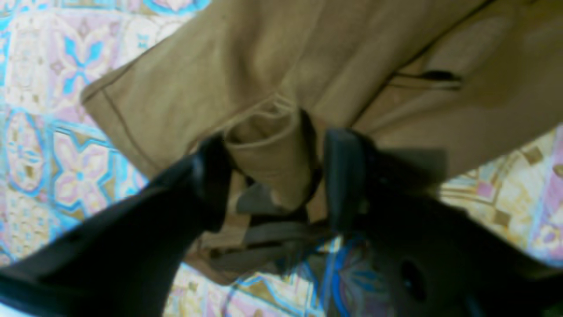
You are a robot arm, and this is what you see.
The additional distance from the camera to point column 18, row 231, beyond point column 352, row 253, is 10.7 cm.
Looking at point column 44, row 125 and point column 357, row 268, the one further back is point column 44, row 125.
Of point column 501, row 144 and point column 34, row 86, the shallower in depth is point column 501, row 144.
